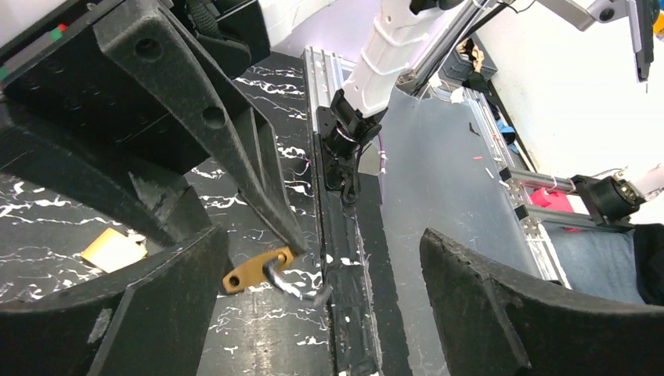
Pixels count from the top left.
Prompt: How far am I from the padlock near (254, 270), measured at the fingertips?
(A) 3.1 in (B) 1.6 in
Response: (B) 1.6 in

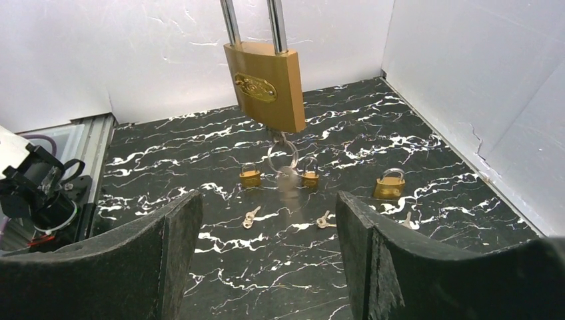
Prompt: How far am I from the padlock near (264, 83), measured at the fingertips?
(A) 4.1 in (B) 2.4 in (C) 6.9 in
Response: (B) 2.4 in

